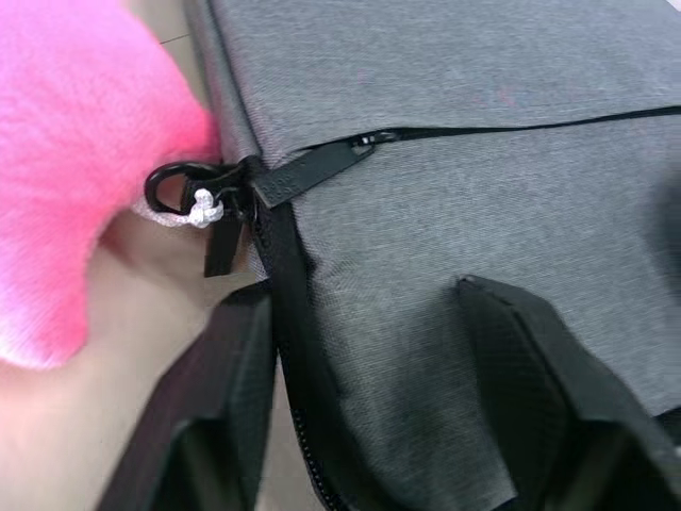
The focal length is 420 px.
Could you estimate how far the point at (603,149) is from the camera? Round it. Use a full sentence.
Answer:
The point at (603,149) has a depth from the camera of 13 cm.
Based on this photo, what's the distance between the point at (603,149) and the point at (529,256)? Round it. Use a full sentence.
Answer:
Between the point at (603,149) and the point at (529,256), the distance is 5 cm.
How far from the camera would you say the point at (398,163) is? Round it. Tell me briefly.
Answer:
The scene depth at the point at (398,163) is 11 cm.
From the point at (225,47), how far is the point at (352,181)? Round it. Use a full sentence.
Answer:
A straight line from the point at (225,47) to the point at (352,181) would be 5 cm long.
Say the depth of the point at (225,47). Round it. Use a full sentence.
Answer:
The point at (225,47) appears at a camera distance of 11 cm.
